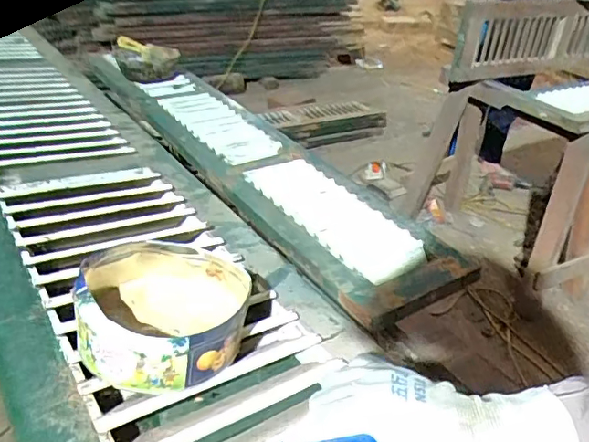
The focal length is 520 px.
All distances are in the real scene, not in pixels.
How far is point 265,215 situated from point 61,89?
1.567 feet

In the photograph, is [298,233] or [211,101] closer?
[298,233]

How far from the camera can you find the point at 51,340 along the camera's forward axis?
48.6cm

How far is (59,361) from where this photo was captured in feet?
1.535

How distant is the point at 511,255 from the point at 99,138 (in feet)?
6.077

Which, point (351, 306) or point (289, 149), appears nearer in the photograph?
point (351, 306)

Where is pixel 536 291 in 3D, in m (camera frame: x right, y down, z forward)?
(0.897, 0.262, 1.939)

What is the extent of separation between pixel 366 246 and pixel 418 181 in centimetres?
135.3

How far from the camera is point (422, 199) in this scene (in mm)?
2371

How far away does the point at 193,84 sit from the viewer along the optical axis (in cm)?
161.7

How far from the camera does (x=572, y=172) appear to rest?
65.41 inches

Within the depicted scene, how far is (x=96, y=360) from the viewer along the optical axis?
1.429 ft

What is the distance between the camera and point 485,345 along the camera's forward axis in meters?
1.784

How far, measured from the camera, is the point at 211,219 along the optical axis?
28.08 inches

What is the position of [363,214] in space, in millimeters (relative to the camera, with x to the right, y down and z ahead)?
(146, -14, 1099)

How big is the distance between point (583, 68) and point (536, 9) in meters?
0.528

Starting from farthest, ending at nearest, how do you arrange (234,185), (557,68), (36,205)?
(557,68), (234,185), (36,205)

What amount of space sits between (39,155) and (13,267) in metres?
0.270

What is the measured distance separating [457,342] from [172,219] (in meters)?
1.320

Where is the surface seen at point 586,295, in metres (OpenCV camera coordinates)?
(1.089, 0.277, 1.949)

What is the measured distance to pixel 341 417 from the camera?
0.331 meters

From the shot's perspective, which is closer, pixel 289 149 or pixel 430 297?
pixel 430 297

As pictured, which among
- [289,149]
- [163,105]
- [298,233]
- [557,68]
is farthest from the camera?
[557,68]
